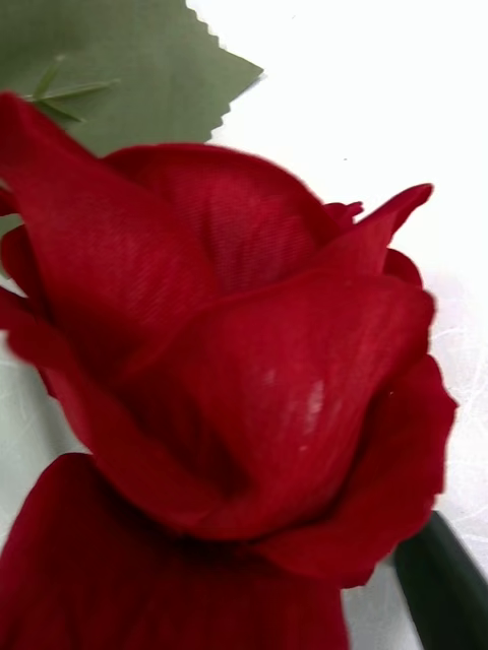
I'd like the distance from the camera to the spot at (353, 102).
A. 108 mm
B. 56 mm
A.
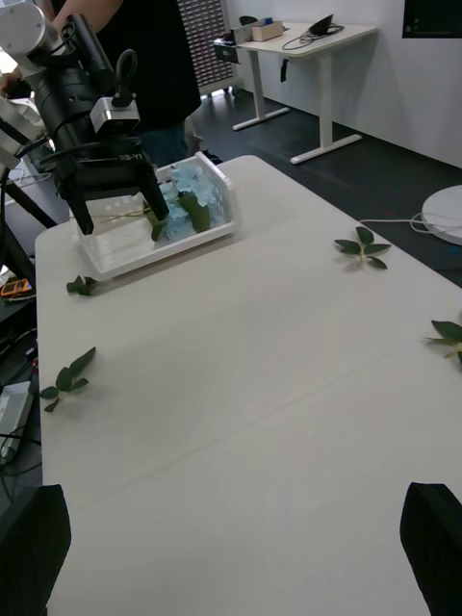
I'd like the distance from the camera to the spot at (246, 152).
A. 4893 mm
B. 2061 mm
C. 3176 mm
C.
